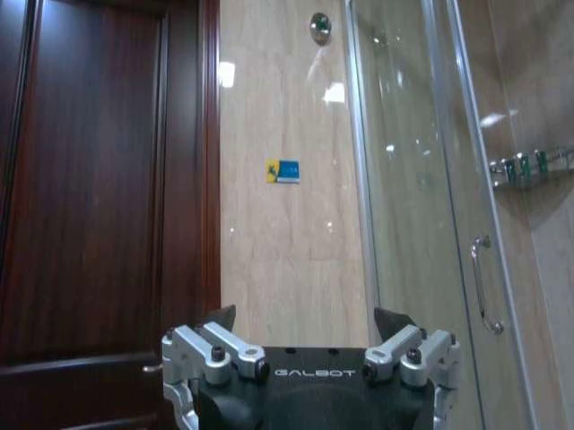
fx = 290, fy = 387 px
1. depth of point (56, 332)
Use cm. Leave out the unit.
84.5
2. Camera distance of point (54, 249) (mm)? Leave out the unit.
881
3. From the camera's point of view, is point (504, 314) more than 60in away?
no
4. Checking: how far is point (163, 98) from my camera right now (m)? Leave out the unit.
1.057
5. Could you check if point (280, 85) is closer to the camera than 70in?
yes
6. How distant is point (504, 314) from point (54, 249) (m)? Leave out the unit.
1.211
